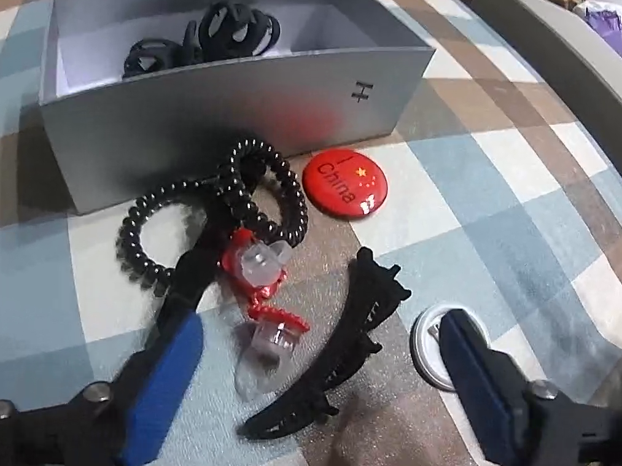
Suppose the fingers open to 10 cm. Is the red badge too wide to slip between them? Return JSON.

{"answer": false}

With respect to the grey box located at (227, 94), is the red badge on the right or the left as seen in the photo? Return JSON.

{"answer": "right"}

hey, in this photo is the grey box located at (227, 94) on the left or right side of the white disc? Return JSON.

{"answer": "left"}

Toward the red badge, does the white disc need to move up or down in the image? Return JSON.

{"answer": "up"}

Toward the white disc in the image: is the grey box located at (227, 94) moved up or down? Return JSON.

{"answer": "down"}

